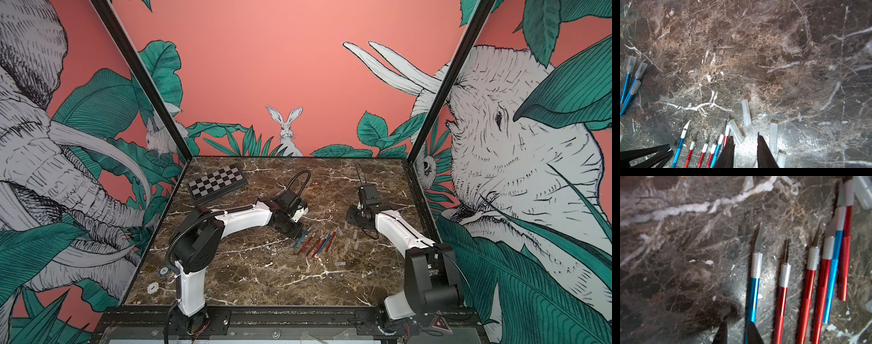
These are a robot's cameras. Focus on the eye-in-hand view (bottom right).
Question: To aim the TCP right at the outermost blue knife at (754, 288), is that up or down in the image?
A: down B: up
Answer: B

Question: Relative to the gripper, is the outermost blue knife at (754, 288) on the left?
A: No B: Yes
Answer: A

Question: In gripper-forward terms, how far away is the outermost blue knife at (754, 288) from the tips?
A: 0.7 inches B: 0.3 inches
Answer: A

